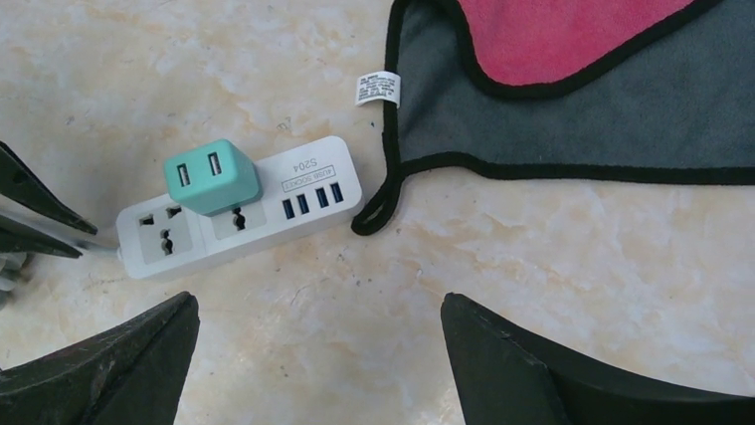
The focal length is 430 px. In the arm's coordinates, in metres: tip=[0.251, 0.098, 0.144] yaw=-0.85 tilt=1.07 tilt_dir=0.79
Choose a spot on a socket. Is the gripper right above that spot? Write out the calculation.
Socket: at (305, 174)
Going straight down, the gripper lands at: (350, 313)
Error right in the picture ≈ -0.025 m
Error up in the picture ≈ 0.083 m
Picture right, in the arm's axes = (cos(yaw), sin(yaw)) = (cos(-0.85), sin(-0.85)) = (0.660, -0.751)
Picture up, in the arm's axes = (-sin(yaw), cos(yaw)) = (0.751, 0.660)
Move = error right * picture right + error up * picture up = -0.025 * (0.660, -0.751) + 0.083 * (0.751, 0.660) = (0.046, 0.074) m
Goal = tip + move = (0.251, 0.098) + (0.046, 0.074) = (0.297, 0.172) m
Length of the move = sqrt(0.046^2 + 0.074^2) = 0.087 m
Lined up (within 0.02 m)? 0.087 >= 0.02, so no
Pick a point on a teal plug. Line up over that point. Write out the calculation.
Teal plug: at (211, 173)
Going straight down, the gripper lands at: (350, 313)
Error right in the picture ≈ -0.067 m
Error up in the picture ≈ 0.069 m
Picture right, in the arm's axes = (cos(yaw), sin(yaw)) = (cos(-0.85), sin(-0.85)) = (0.660, -0.751)
Picture up, in the arm's axes = (-sin(yaw), cos(yaw)) = (0.751, 0.660)
Move = error right * picture right + error up * picture up = -0.067 * (0.660, -0.751) + 0.069 * (0.751, 0.660) = (0.008, 0.096) m
Goal = tip + move = (0.251, 0.098) + (0.008, 0.096) = (0.259, 0.194) m
Length of the move = sqrt(0.008^2 + 0.096^2) = 0.096 m
Already lined up (within 0.02 m)? 0.096 >= 0.02, so no
